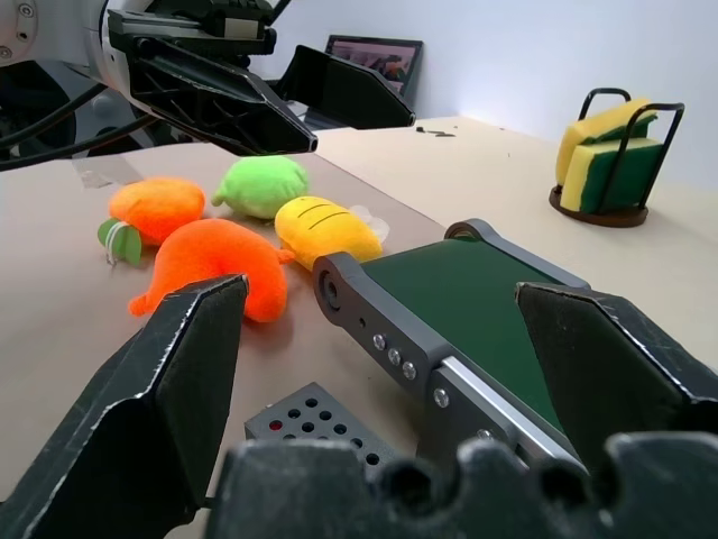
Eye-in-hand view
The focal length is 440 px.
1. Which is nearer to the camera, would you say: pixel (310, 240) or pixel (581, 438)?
pixel (581, 438)
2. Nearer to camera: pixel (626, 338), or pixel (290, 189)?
pixel (626, 338)
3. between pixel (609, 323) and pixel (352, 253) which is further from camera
pixel (352, 253)
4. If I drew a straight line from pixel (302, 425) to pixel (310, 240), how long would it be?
0.157 m
